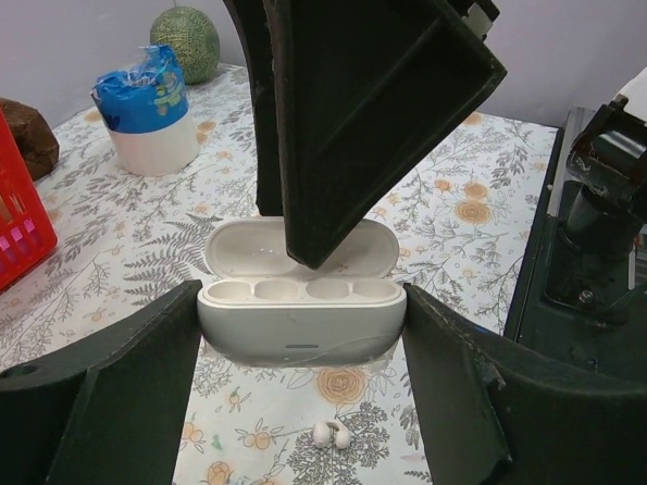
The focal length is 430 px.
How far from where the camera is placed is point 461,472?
9.3cm

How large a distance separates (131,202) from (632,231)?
0.544 m

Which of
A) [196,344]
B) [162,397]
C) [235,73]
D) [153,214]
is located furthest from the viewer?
[235,73]

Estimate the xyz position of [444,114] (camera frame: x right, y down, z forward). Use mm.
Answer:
(35, -37, 124)

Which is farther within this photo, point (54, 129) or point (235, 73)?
point (235, 73)

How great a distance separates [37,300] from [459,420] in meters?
0.458

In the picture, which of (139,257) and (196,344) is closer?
(196,344)

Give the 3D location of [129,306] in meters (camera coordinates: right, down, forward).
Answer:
(-0.191, 0.063, 0.413)

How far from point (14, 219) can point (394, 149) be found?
42.7 cm

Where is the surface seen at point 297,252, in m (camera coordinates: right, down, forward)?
(-0.008, 0.003, 0.135)

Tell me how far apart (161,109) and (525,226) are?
1.464 feet

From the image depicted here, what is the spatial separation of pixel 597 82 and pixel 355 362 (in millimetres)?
659

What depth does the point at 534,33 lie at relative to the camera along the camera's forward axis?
0.598 meters

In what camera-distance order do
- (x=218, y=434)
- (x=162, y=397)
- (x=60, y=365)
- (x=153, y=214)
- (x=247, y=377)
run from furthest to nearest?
(x=153, y=214)
(x=247, y=377)
(x=218, y=434)
(x=162, y=397)
(x=60, y=365)

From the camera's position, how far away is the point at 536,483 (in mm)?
67

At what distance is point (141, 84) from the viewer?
0.497m

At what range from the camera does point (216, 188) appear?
0.541 meters

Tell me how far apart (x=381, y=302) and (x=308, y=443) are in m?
0.234

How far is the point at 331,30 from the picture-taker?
11.5 centimetres

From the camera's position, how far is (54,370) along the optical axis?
73mm

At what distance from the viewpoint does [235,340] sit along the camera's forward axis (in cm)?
12.8

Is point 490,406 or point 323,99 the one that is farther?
point 323,99

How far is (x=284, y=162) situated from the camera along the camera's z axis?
4.88 inches
